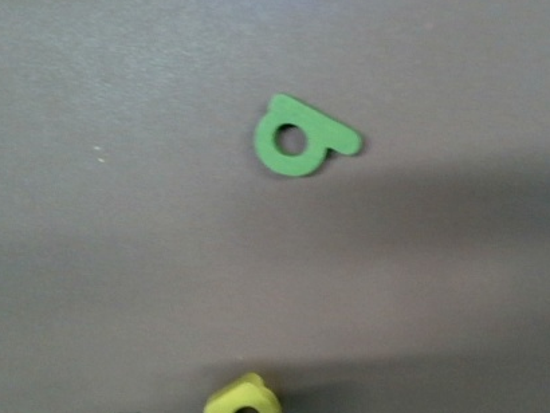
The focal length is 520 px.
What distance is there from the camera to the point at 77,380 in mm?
208

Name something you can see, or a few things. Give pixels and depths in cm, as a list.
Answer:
- yellow letter (243,410): 19.9 cm
- green letter (299,138): 18.0 cm

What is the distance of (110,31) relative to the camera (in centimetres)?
18.5

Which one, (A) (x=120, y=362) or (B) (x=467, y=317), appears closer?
(B) (x=467, y=317)

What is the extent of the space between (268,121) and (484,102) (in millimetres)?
73

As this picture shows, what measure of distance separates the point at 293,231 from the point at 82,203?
77 millimetres

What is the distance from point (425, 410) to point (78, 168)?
6.17 inches

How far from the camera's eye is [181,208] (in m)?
0.191

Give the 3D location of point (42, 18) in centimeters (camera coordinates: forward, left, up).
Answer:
(18.8, 7.8, 6.3)

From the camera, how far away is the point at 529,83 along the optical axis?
0.548 feet

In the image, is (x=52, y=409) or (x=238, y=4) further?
(x=52, y=409)

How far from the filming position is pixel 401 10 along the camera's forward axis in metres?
0.170

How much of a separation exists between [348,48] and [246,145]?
1.86 inches

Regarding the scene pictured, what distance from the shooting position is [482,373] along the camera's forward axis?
18.4 centimetres

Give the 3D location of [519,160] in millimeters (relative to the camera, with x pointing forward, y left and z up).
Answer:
(171, -84, 16)

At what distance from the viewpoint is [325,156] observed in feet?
0.576

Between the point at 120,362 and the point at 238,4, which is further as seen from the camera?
the point at 120,362

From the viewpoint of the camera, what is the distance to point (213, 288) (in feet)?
0.635
